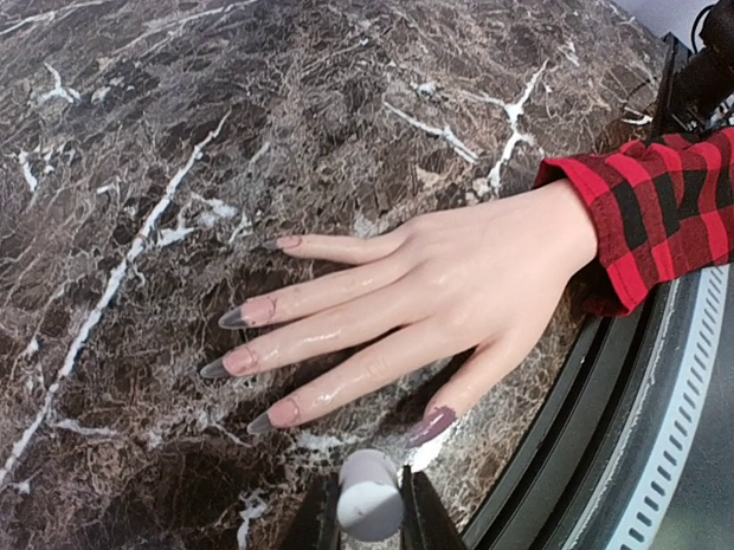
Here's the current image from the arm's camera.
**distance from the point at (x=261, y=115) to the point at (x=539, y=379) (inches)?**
approximately 8.6 in

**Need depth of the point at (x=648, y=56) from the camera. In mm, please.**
approximately 378 mm

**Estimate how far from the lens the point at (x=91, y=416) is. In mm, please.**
approximately 151 mm

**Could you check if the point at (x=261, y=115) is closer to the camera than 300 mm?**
yes

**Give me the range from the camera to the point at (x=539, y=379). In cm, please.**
approximately 19.7 cm

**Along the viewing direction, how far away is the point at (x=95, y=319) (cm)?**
approximately 16.7 cm

